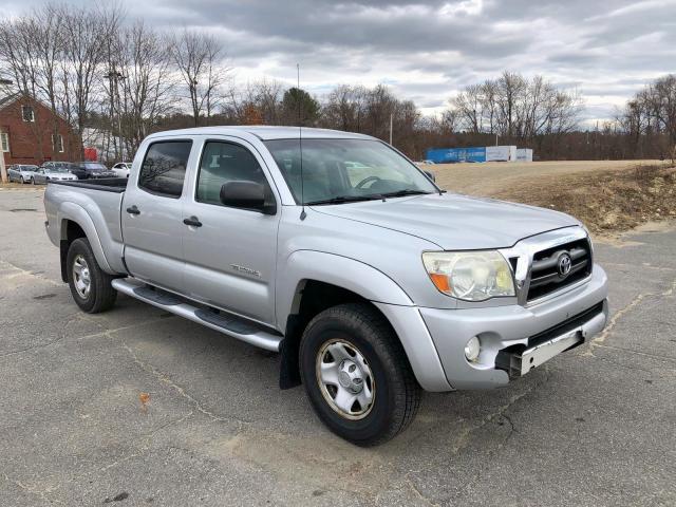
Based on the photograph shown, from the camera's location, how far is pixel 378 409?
299 centimetres

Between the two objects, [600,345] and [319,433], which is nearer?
[319,433]

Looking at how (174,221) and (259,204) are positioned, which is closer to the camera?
(259,204)

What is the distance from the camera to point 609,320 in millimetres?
5426

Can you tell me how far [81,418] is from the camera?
358 centimetres

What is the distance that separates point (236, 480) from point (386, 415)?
870 mm

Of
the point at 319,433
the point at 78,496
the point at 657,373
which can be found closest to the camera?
the point at 78,496

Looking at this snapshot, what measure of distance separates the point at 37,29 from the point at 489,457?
43558 millimetres

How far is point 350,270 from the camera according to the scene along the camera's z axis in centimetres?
300

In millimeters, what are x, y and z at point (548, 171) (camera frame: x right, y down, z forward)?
(8202, -3186, 21125)

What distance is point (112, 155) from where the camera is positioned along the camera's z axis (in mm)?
51719

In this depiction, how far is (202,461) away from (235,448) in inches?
8.2

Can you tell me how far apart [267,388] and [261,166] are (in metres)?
1.63

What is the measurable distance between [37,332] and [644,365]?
5475 millimetres

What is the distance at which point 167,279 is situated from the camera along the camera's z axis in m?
4.53

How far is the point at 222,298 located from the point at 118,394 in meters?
1.02

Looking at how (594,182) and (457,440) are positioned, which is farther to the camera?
(594,182)

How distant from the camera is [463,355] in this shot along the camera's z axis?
2.72 m

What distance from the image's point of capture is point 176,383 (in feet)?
13.5

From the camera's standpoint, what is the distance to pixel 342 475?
2924 mm

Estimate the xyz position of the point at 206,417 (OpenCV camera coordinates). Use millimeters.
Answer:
(-870, 1086, 3590)

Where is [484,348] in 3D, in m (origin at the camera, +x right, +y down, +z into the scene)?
(0.76, 0.49, 2.80)

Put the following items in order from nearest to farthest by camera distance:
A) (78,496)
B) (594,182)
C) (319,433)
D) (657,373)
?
(78,496) < (319,433) < (657,373) < (594,182)
